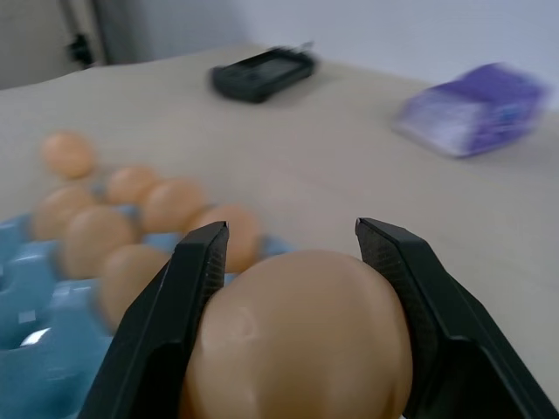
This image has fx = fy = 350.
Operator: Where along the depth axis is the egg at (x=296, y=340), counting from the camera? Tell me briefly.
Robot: Measured from the camera, the egg at (x=296, y=340) is 6.0 centimeters away.
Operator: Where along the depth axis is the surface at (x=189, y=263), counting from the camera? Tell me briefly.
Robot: Measured from the camera, the surface at (x=189, y=263) is 7.3 centimeters away.
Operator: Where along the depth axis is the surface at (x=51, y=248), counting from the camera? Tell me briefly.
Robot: Measured from the camera, the surface at (x=51, y=248) is 19.0 centimeters away.
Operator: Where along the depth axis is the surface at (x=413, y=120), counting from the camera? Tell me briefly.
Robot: Measured from the camera, the surface at (x=413, y=120) is 39.9 centimeters away.
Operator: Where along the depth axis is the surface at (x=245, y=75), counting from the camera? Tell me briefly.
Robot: Measured from the camera, the surface at (x=245, y=75) is 48.5 centimeters away.
